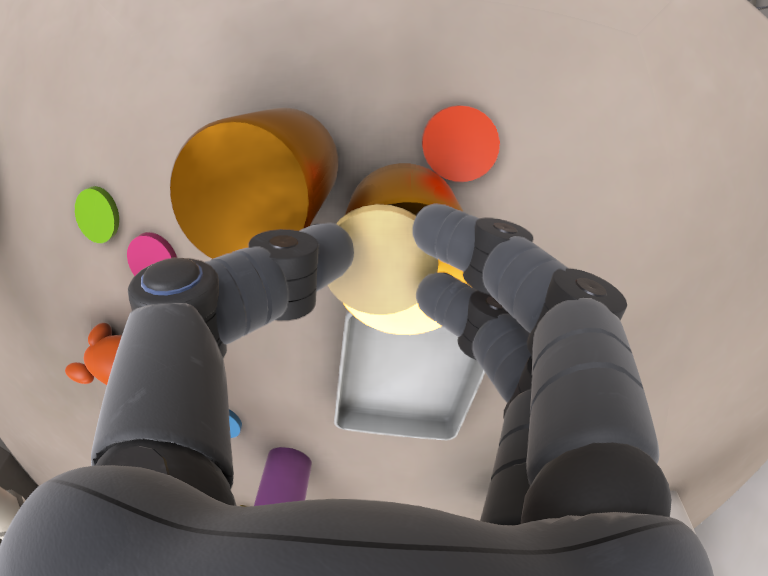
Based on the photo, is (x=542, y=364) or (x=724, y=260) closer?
(x=542, y=364)

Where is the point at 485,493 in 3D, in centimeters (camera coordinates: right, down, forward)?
(14.2, 28.7, 45.5)

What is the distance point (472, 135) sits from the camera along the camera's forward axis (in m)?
0.227

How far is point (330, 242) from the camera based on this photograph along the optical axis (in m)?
0.135

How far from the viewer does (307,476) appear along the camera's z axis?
395 millimetres

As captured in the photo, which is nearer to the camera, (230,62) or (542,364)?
(542,364)

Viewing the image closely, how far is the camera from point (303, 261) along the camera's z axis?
0.117m

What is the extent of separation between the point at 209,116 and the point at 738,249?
1.639ft

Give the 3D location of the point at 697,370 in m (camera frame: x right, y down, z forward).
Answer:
(0.390, 0.103, 0.343)

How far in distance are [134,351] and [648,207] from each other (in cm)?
33.8

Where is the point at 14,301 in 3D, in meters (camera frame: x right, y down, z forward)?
(-0.483, 0.018, 0.318)

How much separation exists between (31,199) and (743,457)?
126.0 cm

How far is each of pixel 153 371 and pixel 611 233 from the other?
312 mm

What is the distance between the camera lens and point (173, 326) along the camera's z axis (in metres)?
0.074

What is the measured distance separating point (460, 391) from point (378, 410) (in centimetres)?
8.4

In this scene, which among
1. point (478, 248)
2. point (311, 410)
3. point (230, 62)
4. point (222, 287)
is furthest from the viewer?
point (311, 410)

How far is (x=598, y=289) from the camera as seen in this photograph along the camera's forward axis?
9.0cm

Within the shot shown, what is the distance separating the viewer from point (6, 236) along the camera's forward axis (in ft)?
0.895

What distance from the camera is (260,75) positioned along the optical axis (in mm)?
215

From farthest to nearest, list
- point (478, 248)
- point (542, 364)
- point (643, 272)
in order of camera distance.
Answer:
point (643, 272)
point (478, 248)
point (542, 364)

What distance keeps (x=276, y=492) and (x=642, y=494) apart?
0.398m

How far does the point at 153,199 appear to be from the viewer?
25.9cm

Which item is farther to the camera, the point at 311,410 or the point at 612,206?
the point at 311,410
